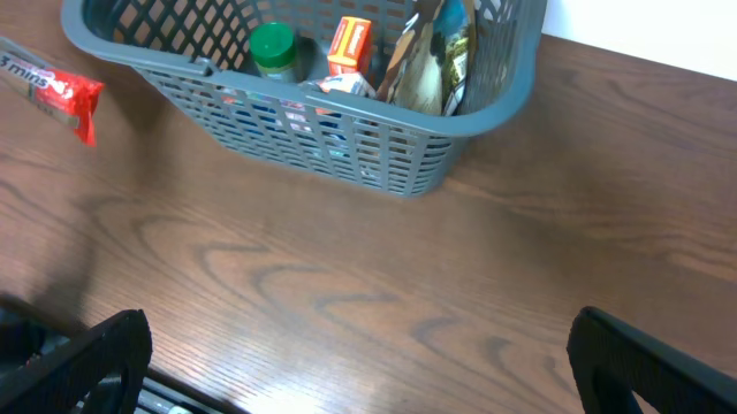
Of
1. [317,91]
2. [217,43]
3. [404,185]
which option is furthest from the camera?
[217,43]

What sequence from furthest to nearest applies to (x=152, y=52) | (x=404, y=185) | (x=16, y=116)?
(x=16, y=116) > (x=404, y=185) > (x=152, y=52)

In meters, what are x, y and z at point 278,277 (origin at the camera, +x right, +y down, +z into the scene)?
(-0.123, 0.103, 0.529)

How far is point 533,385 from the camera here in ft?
1.541

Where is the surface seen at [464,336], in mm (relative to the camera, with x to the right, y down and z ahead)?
(132, 174, 494)

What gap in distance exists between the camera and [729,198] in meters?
0.546

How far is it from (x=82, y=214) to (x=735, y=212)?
977 millimetres

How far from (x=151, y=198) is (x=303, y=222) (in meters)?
0.245

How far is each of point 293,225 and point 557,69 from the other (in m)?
0.519

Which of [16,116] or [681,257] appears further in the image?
[16,116]

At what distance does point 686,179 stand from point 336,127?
0.548m

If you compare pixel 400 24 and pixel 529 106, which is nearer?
pixel 400 24

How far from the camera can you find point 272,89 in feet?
1.017

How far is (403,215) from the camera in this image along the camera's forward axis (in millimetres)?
555

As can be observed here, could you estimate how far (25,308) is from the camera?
0.526m

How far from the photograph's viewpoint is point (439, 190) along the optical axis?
22.33 inches

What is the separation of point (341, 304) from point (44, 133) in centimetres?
58.4

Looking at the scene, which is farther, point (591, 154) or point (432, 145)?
point (591, 154)

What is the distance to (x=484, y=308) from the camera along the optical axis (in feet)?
1.657

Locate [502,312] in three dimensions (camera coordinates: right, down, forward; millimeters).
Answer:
(186, 144, 502)

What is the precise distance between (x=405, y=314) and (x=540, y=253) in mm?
211

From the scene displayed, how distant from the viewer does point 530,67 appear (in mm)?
301

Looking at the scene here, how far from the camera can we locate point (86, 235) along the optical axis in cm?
56.1
